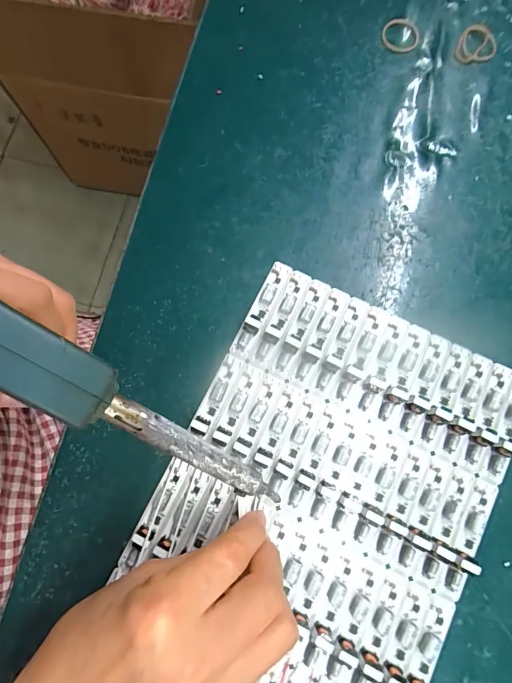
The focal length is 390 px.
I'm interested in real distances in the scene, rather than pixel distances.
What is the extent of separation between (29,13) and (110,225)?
539 mm

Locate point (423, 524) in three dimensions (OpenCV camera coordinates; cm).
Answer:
(10.4, 11.4, 24.4)

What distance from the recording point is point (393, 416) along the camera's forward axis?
25.6 centimetres

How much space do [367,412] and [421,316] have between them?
77mm

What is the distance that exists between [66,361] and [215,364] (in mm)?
129

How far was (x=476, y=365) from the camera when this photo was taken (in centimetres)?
26.4

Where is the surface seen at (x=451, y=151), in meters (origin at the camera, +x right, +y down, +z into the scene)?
(0.149, -0.146, 0.302)

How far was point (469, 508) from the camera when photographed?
24.5 cm

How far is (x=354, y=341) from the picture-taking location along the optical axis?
0.265 meters

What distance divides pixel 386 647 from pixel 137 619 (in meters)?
0.162

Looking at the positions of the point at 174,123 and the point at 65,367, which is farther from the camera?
the point at 174,123

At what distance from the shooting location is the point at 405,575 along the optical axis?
23.7 cm

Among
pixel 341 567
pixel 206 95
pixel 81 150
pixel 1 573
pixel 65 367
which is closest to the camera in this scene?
pixel 65 367

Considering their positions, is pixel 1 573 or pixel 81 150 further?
pixel 81 150

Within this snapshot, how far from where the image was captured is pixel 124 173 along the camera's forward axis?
0.964 m

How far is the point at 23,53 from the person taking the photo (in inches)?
25.91

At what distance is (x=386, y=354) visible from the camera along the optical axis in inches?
10.28

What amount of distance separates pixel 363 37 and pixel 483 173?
15.2 centimetres

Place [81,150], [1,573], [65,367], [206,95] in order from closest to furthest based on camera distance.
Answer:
1. [65,367]
2. [1,573]
3. [206,95]
4. [81,150]

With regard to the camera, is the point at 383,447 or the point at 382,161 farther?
the point at 382,161

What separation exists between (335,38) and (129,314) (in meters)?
0.286

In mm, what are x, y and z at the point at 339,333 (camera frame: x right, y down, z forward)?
(56, -5, 264)

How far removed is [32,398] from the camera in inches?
5.36
